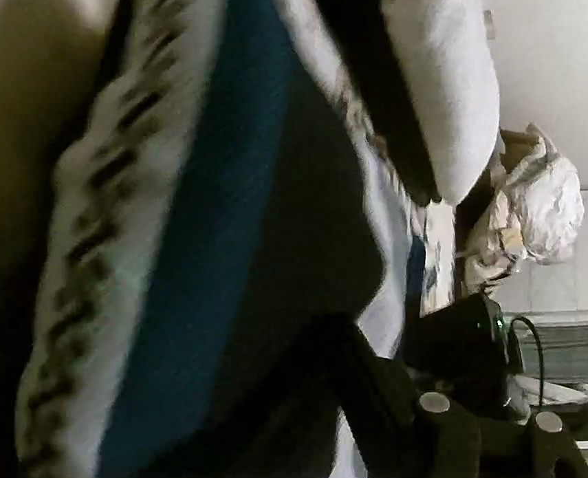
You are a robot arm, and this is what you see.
Which is closer to the camera if you compare pixel <123, 124> and pixel <418, 4>? -> Pixel <123, 124>
From this vantage point, how far off is pixel <32, 69>? Measure in cm. Round it. -> Around 7 cm
Quick sanity check: pixel <45, 148> more than 3.2 cm out from the camera? -> Yes
If I'm looking through this camera, how far away is pixel <526, 106>? Measure in cm. Round it. -> Around 191 cm
between pixel <520, 150> and pixel <545, 298> which is further from camera -> Pixel <545, 298>
How distant is pixel <123, 124> from pixel <526, 106>? Measure in cm. Round it. -> Around 236 cm
